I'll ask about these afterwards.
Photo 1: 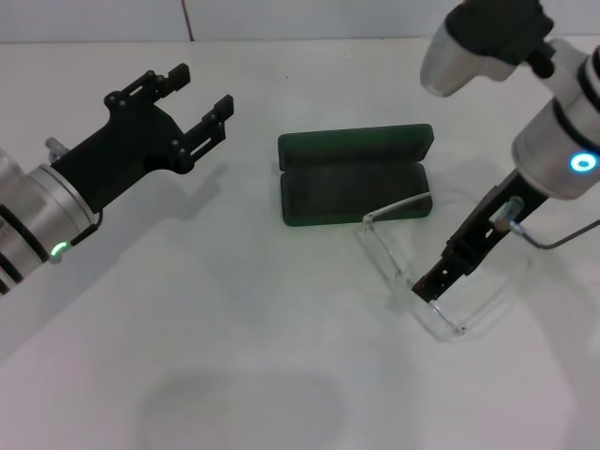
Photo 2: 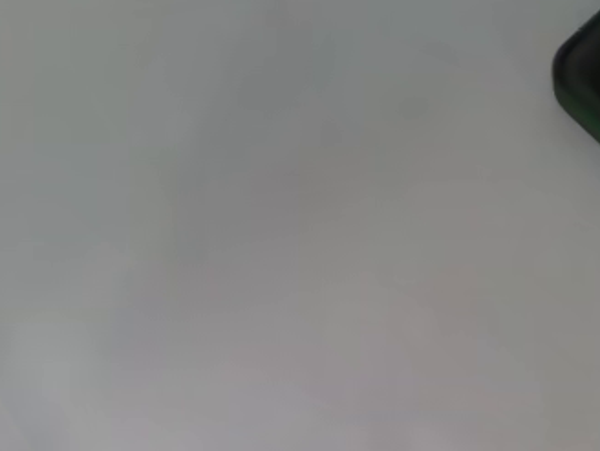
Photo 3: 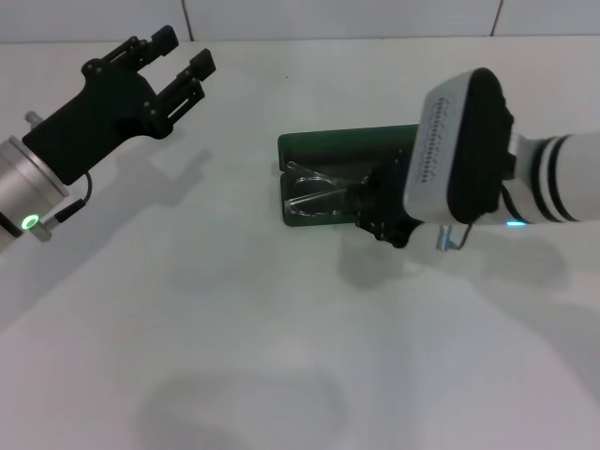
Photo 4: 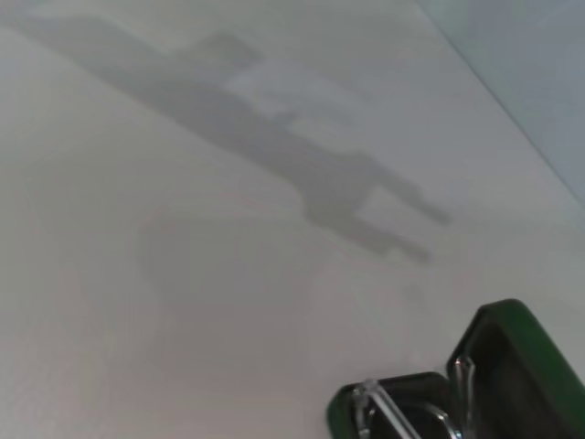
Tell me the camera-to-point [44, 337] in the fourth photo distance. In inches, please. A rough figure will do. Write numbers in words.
Nine inches.
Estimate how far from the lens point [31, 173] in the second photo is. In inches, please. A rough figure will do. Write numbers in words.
Thirteen inches.
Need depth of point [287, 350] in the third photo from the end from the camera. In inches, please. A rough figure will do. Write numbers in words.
Twelve inches.
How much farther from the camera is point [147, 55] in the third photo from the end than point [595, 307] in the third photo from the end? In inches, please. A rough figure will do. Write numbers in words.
Two inches.
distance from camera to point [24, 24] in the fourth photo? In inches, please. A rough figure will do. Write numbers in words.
Fifteen inches.
